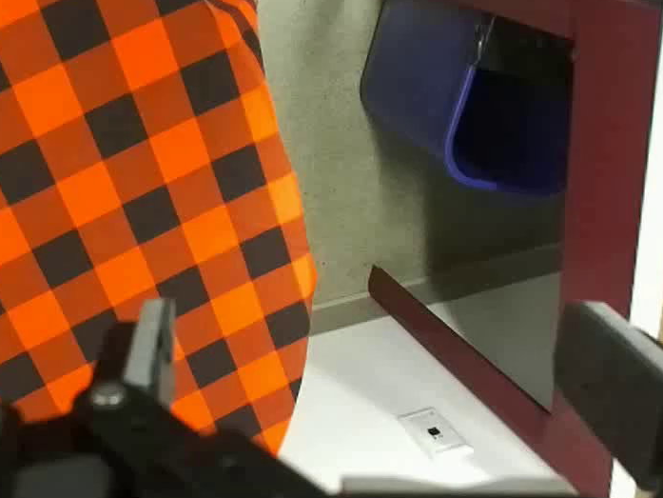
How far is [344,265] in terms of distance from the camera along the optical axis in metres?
1.522

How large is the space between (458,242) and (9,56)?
1243mm

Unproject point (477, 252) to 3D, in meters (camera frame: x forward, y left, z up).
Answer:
(1.637, -0.322, -0.008)

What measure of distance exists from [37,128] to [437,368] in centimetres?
97.7

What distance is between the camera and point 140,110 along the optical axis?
1.728 ft

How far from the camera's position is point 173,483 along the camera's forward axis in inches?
3.55

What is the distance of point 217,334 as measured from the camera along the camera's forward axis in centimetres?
62.6

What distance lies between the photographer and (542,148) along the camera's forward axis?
1283mm

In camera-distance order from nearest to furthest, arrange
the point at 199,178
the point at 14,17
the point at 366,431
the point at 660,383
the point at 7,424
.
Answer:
the point at 7,424 → the point at 660,383 → the point at 14,17 → the point at 199,178 → the point at 366,431

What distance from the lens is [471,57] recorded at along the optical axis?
1074 millimetres

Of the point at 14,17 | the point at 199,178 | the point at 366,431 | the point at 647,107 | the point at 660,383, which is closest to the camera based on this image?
the point at 660,383

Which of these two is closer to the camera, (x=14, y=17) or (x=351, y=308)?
(x=14, y=17)

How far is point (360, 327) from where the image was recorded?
4.830ft

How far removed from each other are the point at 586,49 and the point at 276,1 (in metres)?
0.643

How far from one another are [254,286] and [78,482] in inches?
20.27

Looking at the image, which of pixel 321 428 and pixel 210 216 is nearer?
pixel 210 216

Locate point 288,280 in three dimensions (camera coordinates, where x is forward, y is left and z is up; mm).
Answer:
(632, 40, -28)

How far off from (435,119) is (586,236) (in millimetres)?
384

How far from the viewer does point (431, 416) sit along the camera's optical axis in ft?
3.993

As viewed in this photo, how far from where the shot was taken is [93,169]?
529mm

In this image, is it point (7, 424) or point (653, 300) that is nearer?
point (7, 424)

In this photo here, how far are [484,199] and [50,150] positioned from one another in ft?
3.955

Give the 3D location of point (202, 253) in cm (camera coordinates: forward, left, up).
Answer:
(59.1, 11.1, -0.4)
